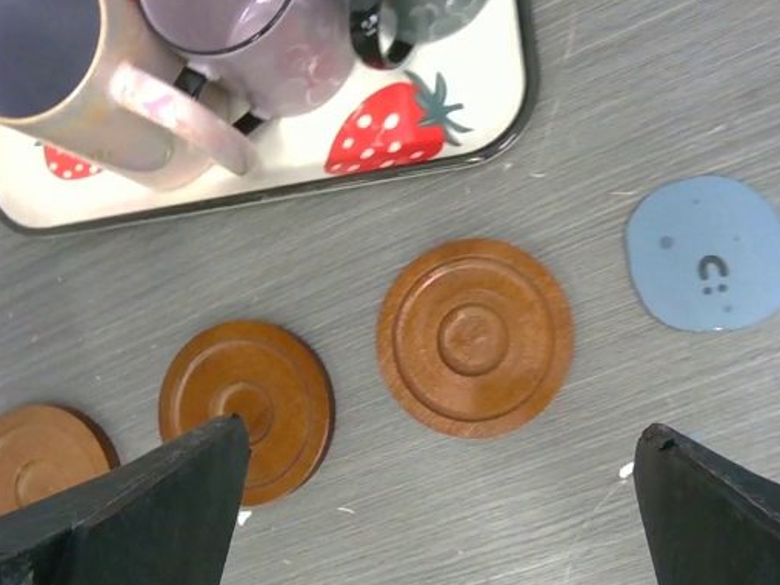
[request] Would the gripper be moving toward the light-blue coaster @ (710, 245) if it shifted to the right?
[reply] yes
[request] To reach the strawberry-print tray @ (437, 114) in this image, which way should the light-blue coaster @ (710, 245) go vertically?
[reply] up
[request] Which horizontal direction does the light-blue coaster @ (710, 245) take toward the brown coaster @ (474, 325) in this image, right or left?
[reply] left
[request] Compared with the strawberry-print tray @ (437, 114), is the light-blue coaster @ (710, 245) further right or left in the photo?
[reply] right
